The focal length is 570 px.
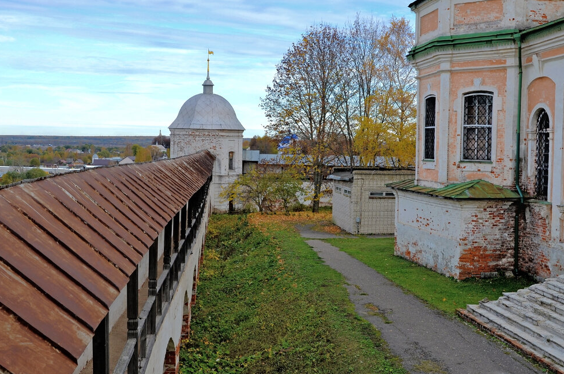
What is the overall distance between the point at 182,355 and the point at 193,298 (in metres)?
3.55

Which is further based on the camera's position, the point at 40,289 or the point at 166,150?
the point at 166,150

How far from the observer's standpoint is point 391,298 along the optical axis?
12.0 meters

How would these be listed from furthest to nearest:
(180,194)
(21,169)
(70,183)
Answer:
(180,194), (21,169), (70,183)

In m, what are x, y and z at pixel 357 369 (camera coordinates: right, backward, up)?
(1.08, -8.15, -2.59)

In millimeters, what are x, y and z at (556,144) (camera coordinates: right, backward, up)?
(5966, -12273, 933)

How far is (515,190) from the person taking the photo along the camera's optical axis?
13.7 m

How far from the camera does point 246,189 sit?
3516 centimetres

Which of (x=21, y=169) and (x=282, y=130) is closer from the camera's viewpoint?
(x=21, y=169)

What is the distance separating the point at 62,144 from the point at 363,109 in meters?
23.1

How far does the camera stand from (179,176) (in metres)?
9.83

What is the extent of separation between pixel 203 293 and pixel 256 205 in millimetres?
21503

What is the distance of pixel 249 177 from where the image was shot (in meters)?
33.6

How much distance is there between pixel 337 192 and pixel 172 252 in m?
18.1

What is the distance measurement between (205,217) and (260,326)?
1084 cm

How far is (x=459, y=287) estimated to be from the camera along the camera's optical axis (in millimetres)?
12829

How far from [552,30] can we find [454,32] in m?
2.59

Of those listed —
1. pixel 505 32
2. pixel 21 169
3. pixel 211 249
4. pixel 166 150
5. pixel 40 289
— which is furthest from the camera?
pixel 166 150

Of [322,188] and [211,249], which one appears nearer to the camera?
[211,249]

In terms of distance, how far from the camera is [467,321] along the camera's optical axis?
10187mm

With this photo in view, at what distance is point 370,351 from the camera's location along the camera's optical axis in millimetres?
8725

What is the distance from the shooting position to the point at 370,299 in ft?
39.2

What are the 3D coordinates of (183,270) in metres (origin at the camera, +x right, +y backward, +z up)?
(-1.61, -9.45, -1.36)
